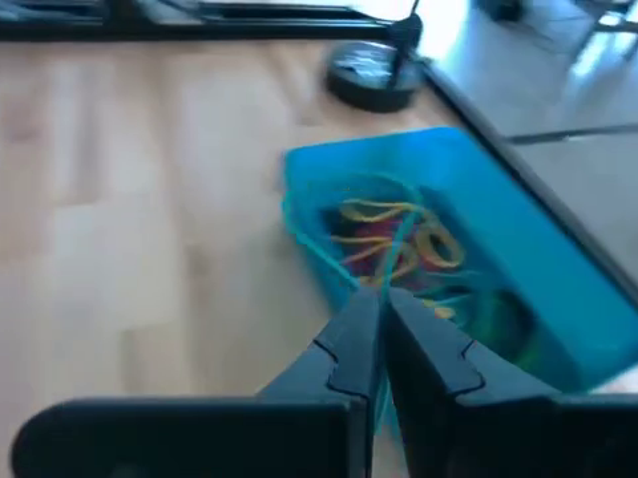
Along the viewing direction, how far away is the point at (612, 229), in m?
1.82 metres
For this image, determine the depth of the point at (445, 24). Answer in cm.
312 centimetres
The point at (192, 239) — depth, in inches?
14 inches
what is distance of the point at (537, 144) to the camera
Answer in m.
2.20 metres
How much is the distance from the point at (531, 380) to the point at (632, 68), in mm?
3894 millimetres
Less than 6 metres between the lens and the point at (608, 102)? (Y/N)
Y
